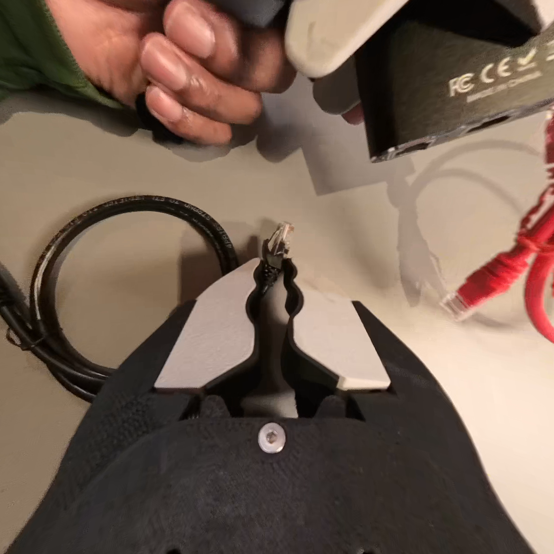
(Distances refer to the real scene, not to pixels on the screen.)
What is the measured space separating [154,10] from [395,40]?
0.100m

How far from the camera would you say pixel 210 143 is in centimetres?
13.2

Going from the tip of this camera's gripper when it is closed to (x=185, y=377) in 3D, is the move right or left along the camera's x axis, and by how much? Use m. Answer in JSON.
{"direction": "left", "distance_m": 0.025}

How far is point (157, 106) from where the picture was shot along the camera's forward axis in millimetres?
105

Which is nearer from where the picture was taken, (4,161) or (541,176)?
(4,161)

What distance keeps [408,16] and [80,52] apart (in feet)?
0.441

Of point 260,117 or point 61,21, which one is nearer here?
point 61,21

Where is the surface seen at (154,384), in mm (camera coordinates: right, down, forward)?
(-34, 30, 64)

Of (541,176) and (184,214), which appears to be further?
(541,176)

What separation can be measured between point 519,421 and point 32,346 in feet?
0.933

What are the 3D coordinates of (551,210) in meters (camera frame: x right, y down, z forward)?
(0.094, -0.023, 0.079)

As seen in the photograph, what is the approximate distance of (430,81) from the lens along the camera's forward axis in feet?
0.247

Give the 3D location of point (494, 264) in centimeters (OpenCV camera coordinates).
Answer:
(9.0, -0.5, 9.6)

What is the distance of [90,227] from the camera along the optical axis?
142 mm

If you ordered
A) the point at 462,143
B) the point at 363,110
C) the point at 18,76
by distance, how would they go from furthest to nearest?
the point at 462,143 → the point at 18,76 → the point at 363,110

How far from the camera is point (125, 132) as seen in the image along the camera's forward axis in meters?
0.151

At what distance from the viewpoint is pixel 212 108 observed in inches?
4.39

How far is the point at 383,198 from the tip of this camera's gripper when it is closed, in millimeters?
86

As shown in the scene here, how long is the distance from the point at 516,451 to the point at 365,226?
0.166 m

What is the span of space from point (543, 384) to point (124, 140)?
0.311 m

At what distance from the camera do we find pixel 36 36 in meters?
0.100

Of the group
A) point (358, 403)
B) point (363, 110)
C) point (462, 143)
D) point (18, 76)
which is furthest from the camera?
point (462, 143)

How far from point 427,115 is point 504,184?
0.449ft

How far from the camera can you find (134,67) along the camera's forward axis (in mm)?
112

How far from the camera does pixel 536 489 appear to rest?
0.140 m

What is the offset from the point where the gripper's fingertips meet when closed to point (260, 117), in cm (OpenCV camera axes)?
(-1.0, -10.0, 1.3)

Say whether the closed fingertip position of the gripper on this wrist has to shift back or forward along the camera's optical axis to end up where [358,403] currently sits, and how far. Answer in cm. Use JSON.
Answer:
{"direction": "back", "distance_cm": 8.4}
